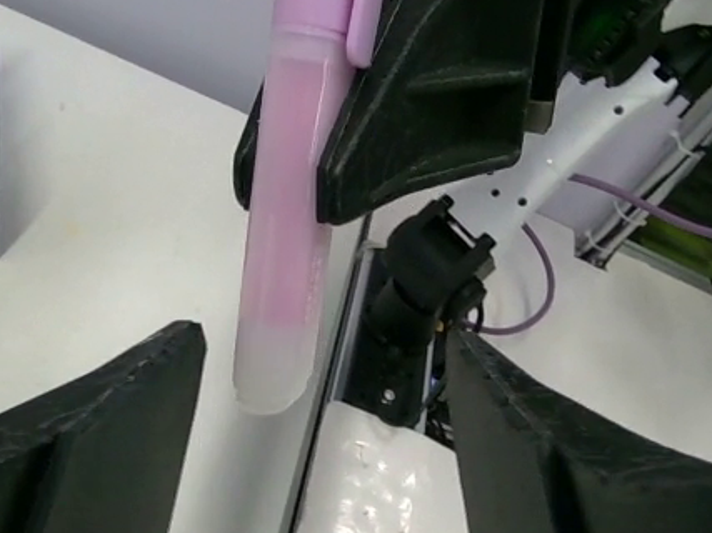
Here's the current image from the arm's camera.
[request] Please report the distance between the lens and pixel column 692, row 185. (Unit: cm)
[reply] 322.7 cm from the camera.
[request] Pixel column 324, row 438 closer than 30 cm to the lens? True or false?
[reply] false
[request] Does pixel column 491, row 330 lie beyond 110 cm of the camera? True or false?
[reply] false
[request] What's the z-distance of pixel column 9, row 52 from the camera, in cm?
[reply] The camera is 68.5 cm from pixel column 9, row 52.
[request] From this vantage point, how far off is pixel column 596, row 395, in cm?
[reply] Estimated at 69.2 cm.
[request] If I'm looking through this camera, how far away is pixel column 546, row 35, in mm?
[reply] About 179 mm from the camera.
